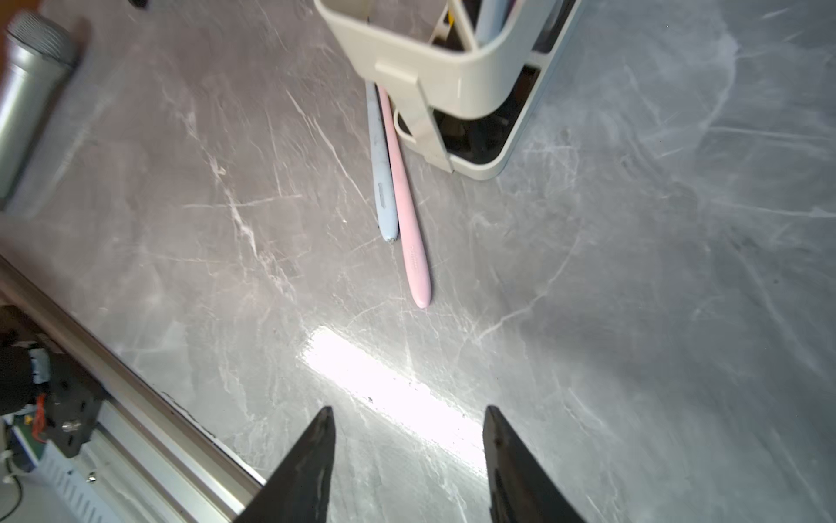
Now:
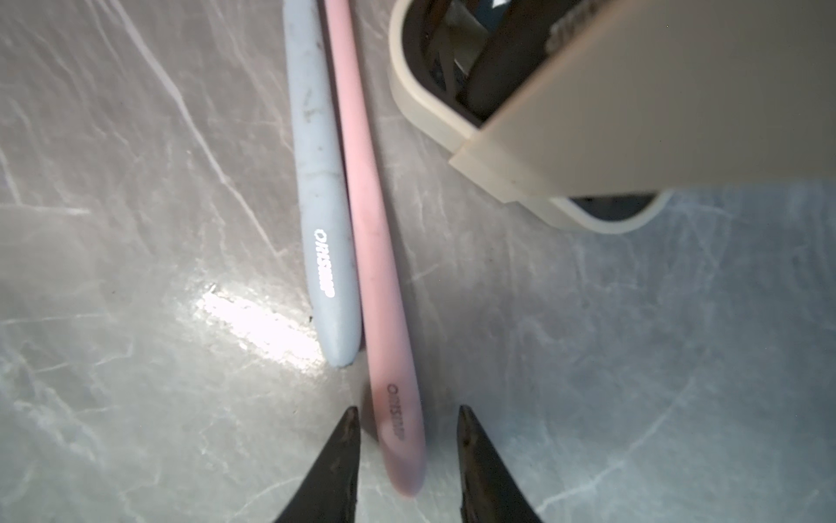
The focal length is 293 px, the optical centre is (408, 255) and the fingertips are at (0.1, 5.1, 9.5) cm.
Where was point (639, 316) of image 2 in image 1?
[536, 206]
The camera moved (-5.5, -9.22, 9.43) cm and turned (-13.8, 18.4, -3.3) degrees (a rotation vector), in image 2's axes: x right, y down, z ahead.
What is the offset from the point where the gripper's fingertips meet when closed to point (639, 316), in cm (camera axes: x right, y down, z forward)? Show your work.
In image 1: (536, 206)
Lens distortion: small
With the camera's turn undone = (536, 206) rotated by (13.8, -18.4, 3.3) degrees = (444, 141)
Disparity in x = 444 - 639 = -195 px
Pixels from centre = 444 - 408 = 36 px
Depth = (focal length · move right - pixels from centre · move ahead) / disparity = (293 · (-5.5) - 36 · 9.43) / (-195) = (-1611.5 - 339.48) / (-195) = -1950.98 / (-195) = 10.0 cm
Right of the camera = (x - centre x) · depth / focal length = (639 - 408) · 10.0 / 293 = 7.9 cm
Down from the camera = (y - centre y) · depth / focal length = (316 - 255) · 10.0 / 293 = 2.1 cm
From the fingertips = (right, down, depth) - fingertips = (7.9, 2.1, 10.0) - (0.1, 5.1, 9.5) = (7.8, -3.0, 0.5) cm
Would the fingertips close on that exact spot? no
